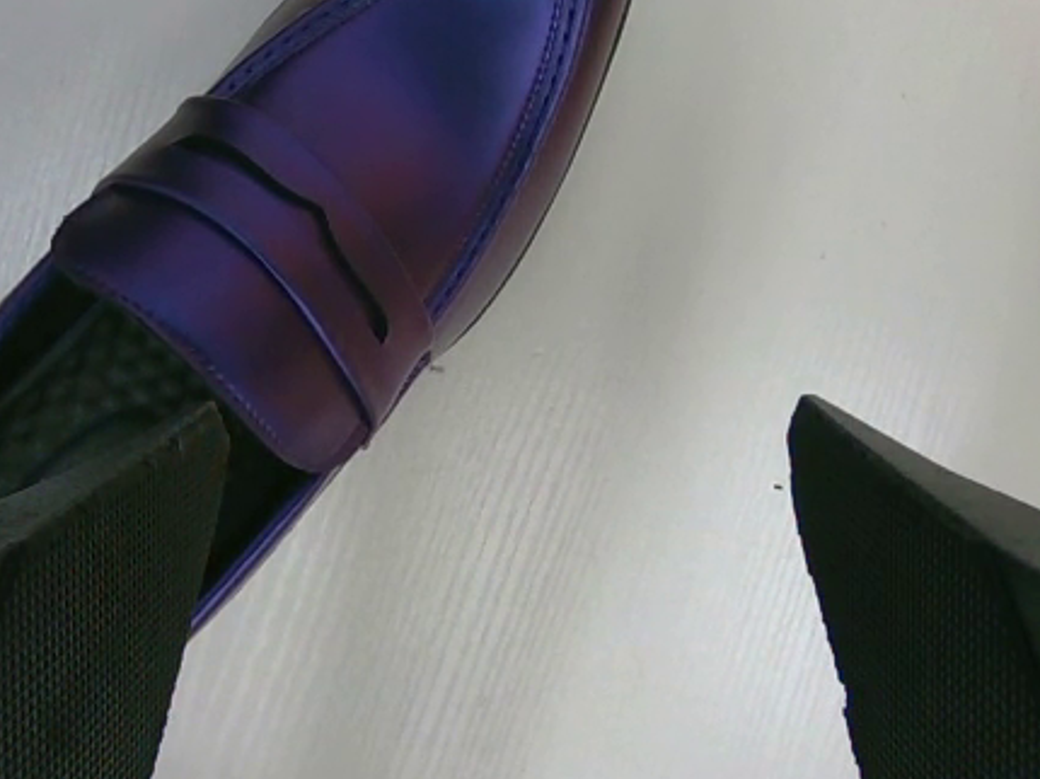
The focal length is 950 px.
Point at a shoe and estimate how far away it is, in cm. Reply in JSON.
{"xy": [337, 206], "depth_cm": 21.4}
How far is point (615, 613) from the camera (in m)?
0.322
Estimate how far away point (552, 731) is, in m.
0.320
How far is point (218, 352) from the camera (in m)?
0.191
